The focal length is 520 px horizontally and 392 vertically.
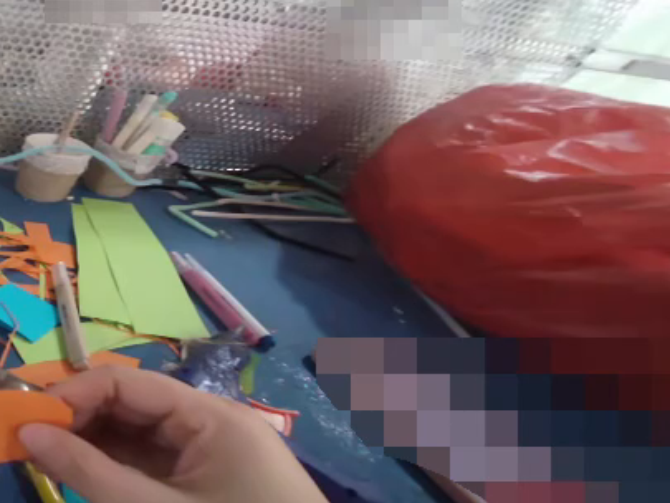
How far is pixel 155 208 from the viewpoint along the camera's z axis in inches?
22.14

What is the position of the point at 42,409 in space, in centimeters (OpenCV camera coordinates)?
(-8.7, 7.8, 17.9)

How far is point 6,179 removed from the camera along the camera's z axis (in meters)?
0.484

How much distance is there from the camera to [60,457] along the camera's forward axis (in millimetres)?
172

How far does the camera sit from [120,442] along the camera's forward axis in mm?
220

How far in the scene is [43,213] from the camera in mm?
457

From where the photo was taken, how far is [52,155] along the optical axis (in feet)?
1.432

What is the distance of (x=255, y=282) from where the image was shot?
50.6 centimetres

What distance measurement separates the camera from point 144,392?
195 mm

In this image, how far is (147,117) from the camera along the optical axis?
19.93 inches
